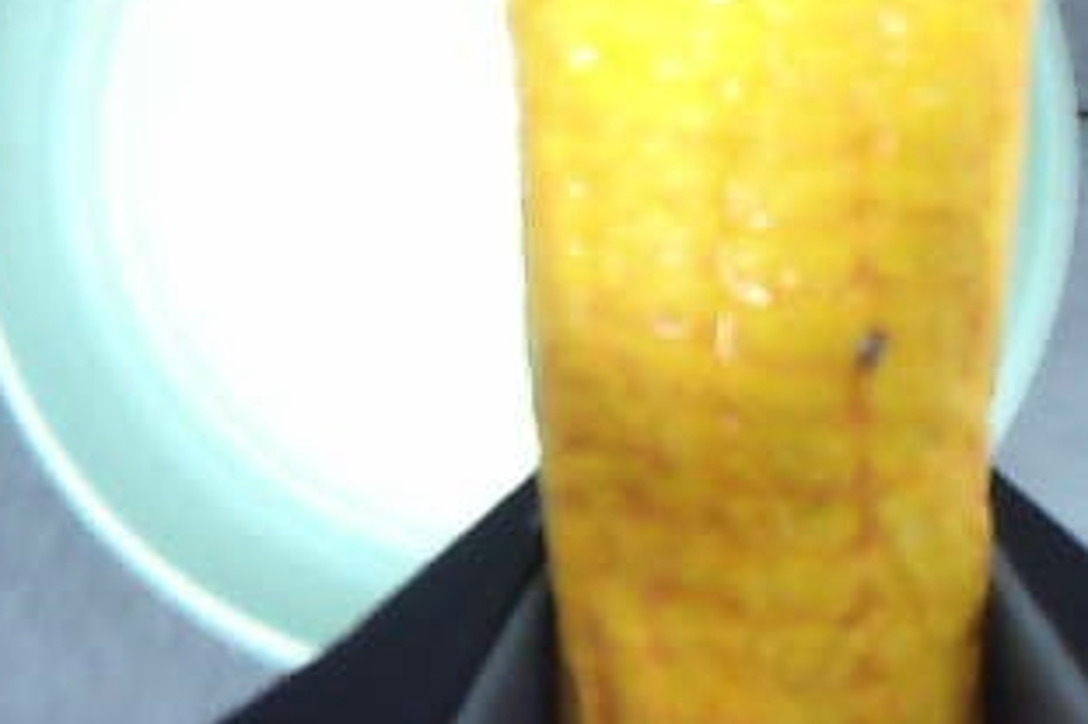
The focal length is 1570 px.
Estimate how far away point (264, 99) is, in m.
0.30
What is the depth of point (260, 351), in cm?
30.0
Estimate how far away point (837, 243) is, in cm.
9.2
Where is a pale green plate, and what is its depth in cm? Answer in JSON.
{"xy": [183, 236], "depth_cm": 29.7}
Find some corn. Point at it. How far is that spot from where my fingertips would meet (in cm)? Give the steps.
Where the fingertips would meet: at (765, 499), depth ≈ 13.4 cm
Corn: at (778, 236), depth ≈ 9.1 cm
Ahead = object depth - fingertip depth = 9.1 - 13.4 = -4.3 cm
Right of the fingertips ≈ 0.1 cm
Down from the fingertips ≈ -2.4 cm
Straight-line distance = √(ahead² + right² + down²) = √((-4.3)² + 0.1² + (-2.4)²) = 4.9 cm
